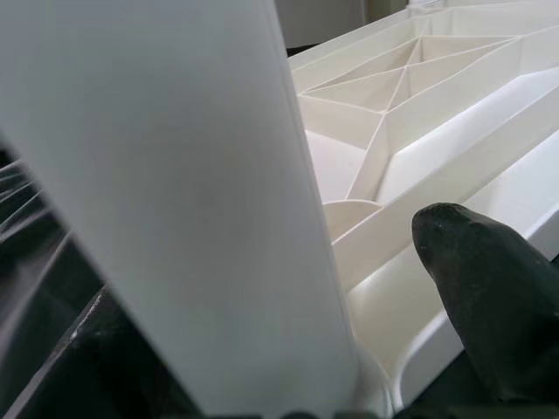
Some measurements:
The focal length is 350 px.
farther item, the spot at (43, 371) vs the spot at (389, 275): the spot at (389, 275)
the spot at (115, 311)-the spot at (419, 123) closer to camera: the spot at (115, 311)
measured distance the spot at (254, 391) to the spot at (433, 129): 19.8 centimeters
the spot at (254, 391)-to-spot at (433, 129) depth gap: 14.9 centimeters
Euclidean the spot at (482, 235)–the spot at (419, 123): 14.7 centimeters
the spot at (482, 235) z-depth: 7.4 centimeters
spatial distance the spot at (115, 311) to the spot at (43, 371): 1.4 centimeters
